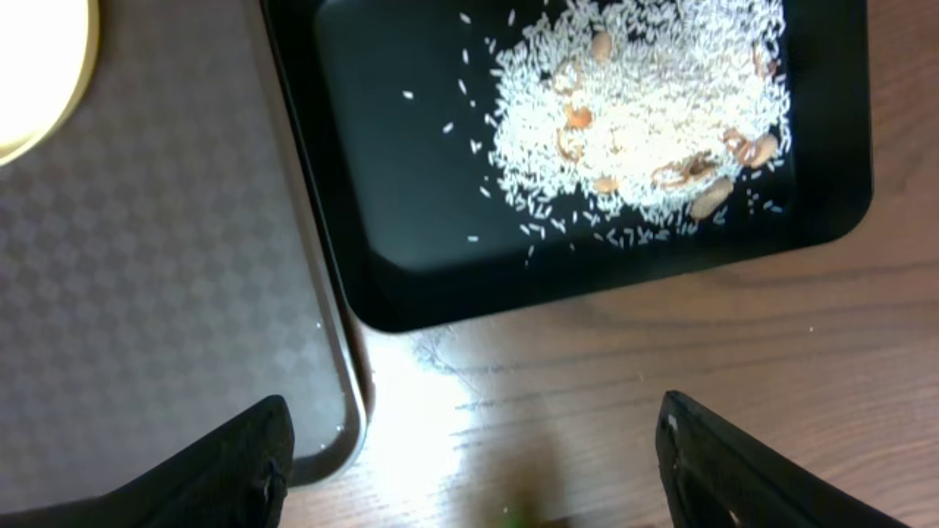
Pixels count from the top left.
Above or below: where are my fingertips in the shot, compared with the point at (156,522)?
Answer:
In the shot, the fingertips are above the point at (156,522).
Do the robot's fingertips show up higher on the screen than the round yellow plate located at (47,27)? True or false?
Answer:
False.
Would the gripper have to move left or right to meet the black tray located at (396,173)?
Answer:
Hmm, left.
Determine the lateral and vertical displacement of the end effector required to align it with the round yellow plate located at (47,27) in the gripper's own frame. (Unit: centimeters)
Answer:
Move the gripper 21.9 centimetres to the left and 8.0 centimetres up.
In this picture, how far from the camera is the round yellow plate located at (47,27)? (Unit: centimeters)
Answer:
Depth: 24.6 centimetres.
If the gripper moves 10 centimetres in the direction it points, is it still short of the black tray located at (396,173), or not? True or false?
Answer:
true
